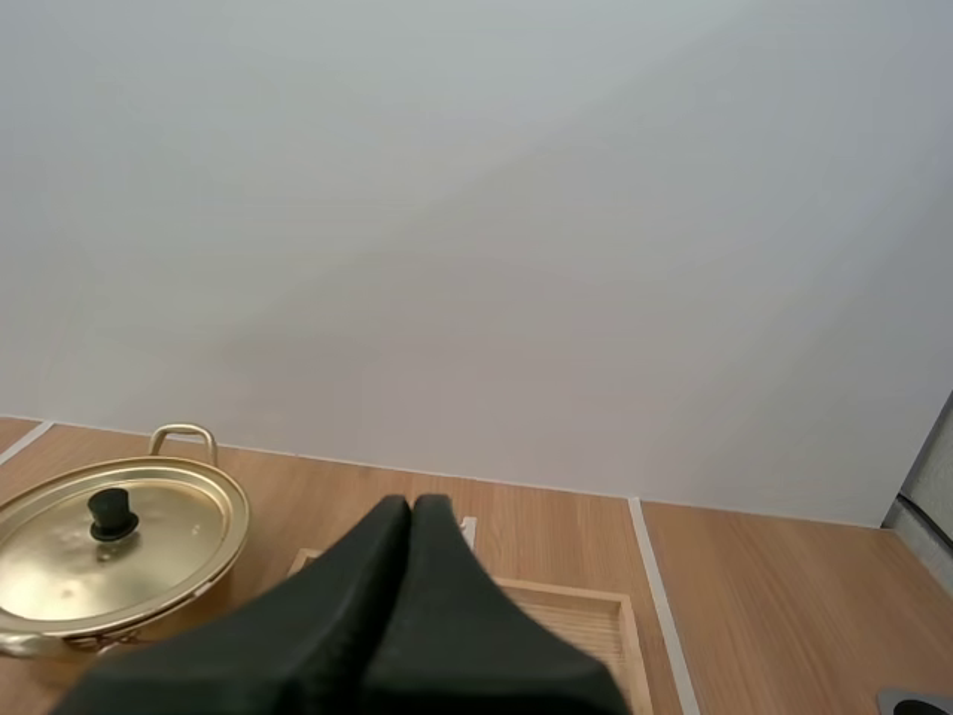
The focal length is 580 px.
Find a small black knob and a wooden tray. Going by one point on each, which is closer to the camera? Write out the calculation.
Small black knob: at (113, 522), depth ≈ 37.1 cm
Wooden tray: at (590, 618), depth ≈ 43.8 cm
Compare the depths: 37.1 < 43.8
Answer: small black knob
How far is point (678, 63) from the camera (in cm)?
41.8
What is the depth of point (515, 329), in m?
0.520
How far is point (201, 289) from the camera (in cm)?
52.4
